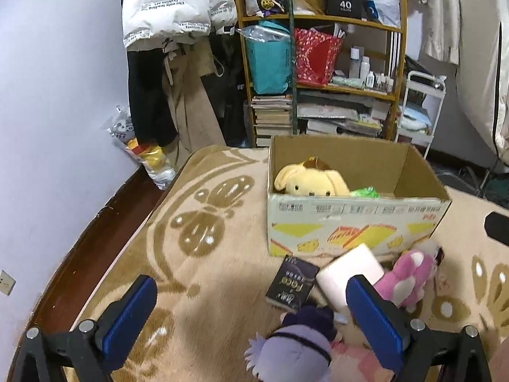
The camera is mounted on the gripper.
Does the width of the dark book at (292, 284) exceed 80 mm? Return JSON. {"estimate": false}
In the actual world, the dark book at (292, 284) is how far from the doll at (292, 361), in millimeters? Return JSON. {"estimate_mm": 107}
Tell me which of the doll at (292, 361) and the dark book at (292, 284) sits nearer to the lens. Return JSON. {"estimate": "doll"}
